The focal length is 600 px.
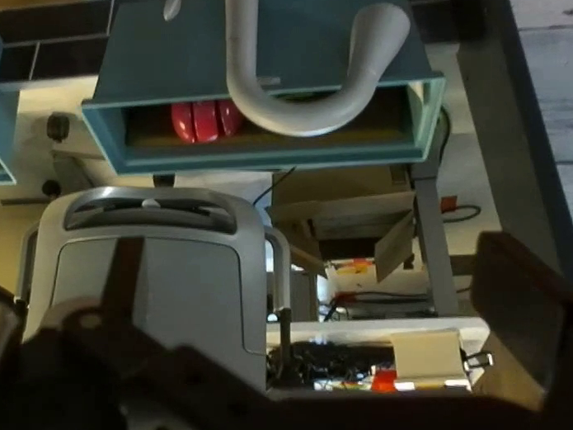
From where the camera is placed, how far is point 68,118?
1.632 m

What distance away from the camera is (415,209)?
182.1cm

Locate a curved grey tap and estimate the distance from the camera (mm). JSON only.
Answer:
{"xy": [243, 27], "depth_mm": 420}

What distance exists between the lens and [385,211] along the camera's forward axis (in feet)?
5.949

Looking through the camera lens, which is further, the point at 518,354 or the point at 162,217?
the point at 162,217

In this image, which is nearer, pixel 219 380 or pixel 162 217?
pixel 219 380

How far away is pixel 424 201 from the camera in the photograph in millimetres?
1834

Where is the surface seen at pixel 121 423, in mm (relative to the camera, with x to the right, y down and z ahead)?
(-32, 40, 114)

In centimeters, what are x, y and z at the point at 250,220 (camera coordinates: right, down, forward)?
(-7.8, 1.2, 127.4)

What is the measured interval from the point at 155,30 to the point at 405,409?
43.7 cm

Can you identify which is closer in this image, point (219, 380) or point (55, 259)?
point (219, 380)

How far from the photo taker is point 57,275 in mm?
1160

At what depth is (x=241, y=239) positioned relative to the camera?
122.5cm

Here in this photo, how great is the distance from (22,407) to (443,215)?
2109mm

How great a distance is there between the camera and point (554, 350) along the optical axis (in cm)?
14.2

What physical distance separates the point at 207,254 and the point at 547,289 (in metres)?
1.060

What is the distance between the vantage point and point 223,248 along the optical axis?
1.195m

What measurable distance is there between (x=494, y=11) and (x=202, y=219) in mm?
876
